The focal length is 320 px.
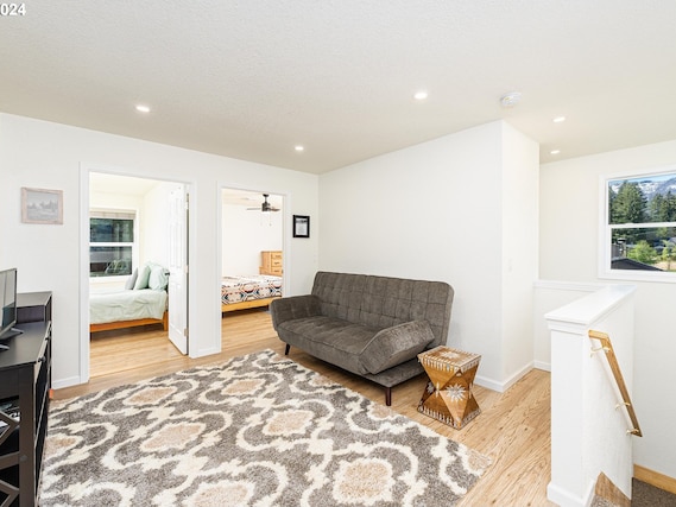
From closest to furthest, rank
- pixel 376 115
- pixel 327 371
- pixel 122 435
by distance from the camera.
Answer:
pixel 122 435 < pixel 376 115 < pixel 327 371

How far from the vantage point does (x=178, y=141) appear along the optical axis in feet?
11.7

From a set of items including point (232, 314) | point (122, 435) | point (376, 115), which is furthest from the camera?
point (232, 314)

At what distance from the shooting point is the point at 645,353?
130 inches

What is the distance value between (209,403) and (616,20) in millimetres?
3659

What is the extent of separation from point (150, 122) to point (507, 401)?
408 centimetres

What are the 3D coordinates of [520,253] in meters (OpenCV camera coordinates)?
(1.86, 0.00, 3.15)

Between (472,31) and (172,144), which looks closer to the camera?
(472,31)

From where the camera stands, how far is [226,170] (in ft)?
13.6

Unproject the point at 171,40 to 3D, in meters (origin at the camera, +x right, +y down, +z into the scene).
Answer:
(-0.93, -1.19, 1.84)

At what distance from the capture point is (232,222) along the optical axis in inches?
318

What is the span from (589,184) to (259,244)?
706cm

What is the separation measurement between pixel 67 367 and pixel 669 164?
6.46 meters

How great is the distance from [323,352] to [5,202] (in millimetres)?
3086

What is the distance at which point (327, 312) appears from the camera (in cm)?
408

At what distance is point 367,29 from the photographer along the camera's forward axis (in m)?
1.68

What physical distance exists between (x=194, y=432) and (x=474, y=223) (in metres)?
2.90

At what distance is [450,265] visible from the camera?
3241 millimetres

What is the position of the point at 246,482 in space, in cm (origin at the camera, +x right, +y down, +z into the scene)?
(-50, 127, 180)

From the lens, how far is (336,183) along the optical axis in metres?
4.75

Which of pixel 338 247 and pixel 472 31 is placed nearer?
pixel 472 31

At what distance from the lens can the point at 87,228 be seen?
3270mm

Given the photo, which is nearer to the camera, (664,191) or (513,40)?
(513,40)
